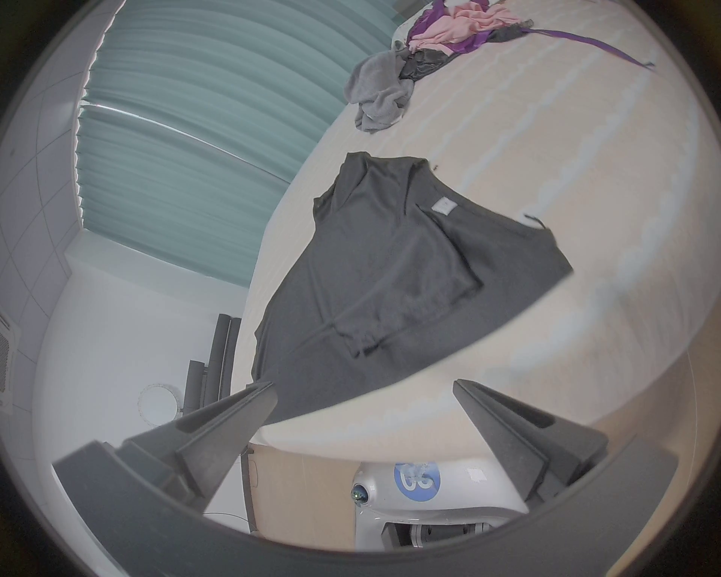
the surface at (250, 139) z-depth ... 1.175 m.
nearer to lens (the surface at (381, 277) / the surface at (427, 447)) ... The surface at (427, 447).
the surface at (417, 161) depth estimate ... 0.211 m.
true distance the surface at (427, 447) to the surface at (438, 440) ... 0.014 m.
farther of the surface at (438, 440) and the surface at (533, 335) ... The surface at (438, 440).
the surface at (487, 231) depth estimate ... 0.133 m.
